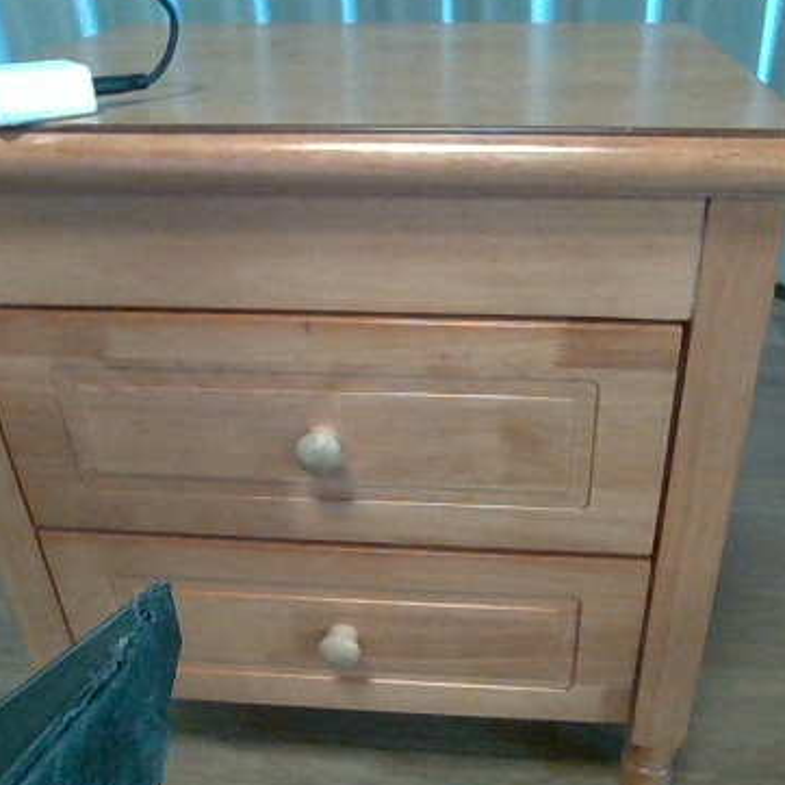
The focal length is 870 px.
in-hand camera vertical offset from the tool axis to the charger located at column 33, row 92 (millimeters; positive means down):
-2
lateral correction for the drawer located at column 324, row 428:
left
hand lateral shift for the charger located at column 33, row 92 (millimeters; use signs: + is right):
-193
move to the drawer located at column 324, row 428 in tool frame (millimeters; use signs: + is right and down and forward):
(-75, 173, 326)
